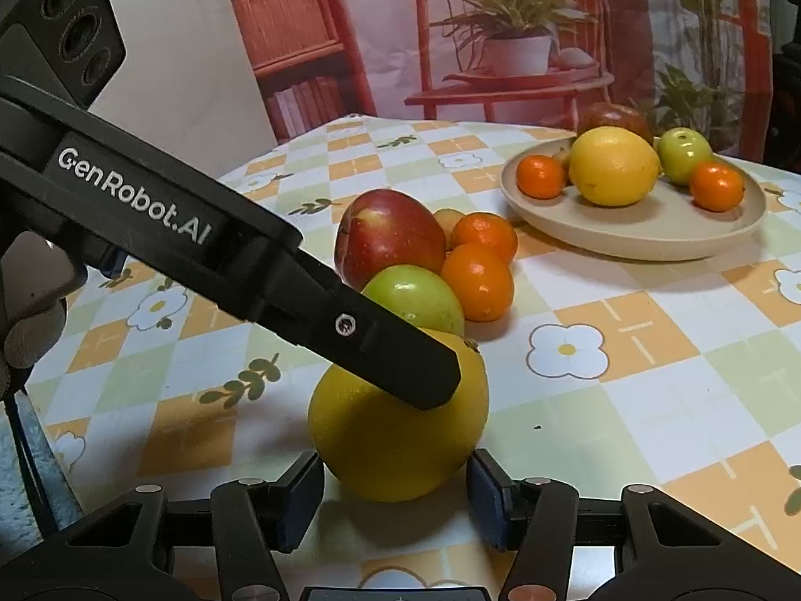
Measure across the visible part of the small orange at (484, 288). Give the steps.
Real span ≈ 4.2 cm
Endpoints: (459, 246), (501, 317)
Span in the image = √((501 - 459)² + (317 - 246)²) = 82 px
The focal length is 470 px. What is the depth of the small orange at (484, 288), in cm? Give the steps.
Distance from the camera = focal length · real span / span in the image = 470 · 4.2 / 82 = 24.1 cm
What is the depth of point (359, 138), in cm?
55.9
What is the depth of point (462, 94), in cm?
85.6
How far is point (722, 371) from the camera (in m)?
0.175
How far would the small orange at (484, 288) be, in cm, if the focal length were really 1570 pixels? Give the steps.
Distance from the camera = focal length · real span / span in the image = 1570 · 4.2 / 82 = 80.4 cm
